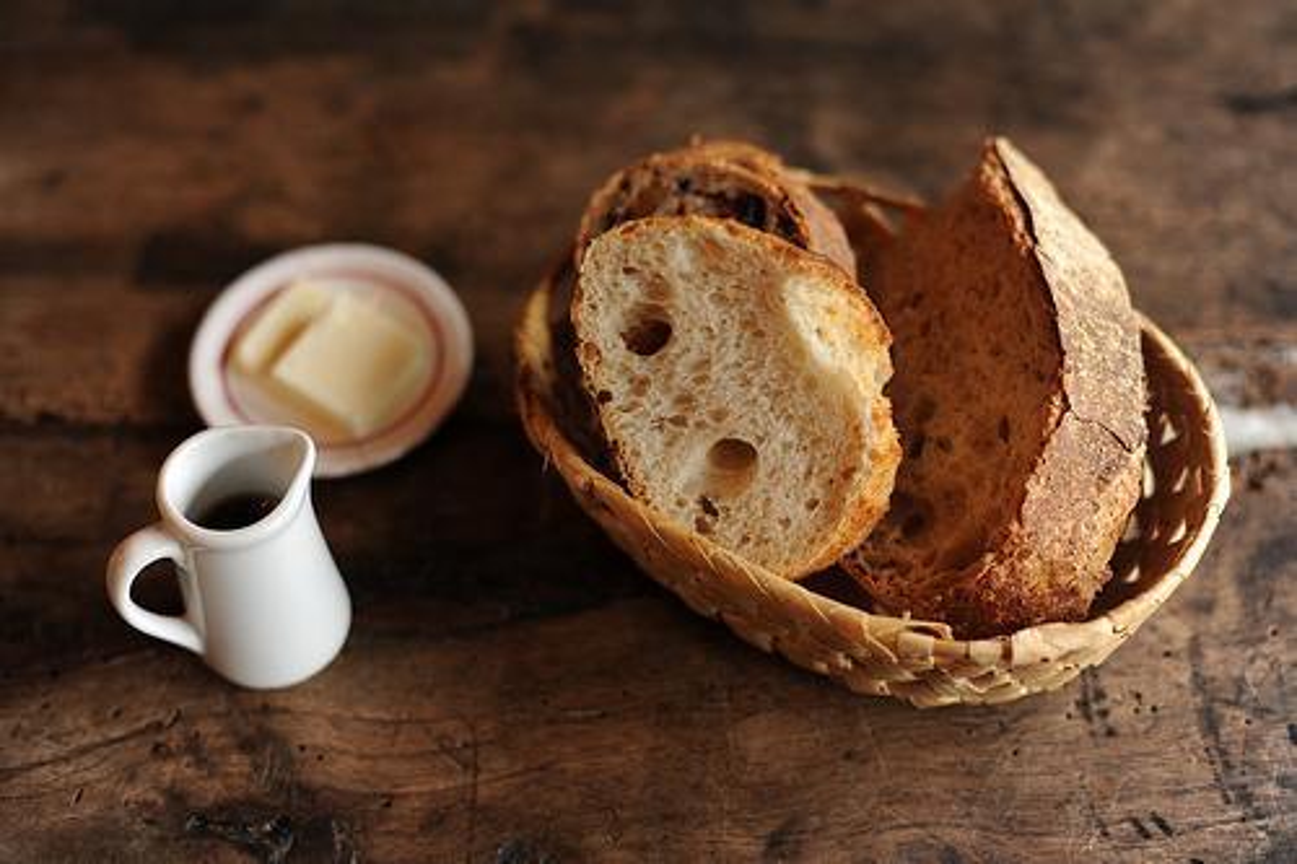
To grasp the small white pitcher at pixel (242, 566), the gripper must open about 8.0 cm.
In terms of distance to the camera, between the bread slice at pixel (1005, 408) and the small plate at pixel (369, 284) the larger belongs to the small plate.
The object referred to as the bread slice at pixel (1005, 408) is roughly 14.9 cm long.
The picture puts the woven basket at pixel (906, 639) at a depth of 58.5 cm.
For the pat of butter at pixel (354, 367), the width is 5.0 cm.
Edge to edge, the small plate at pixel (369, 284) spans 10.3 cm.
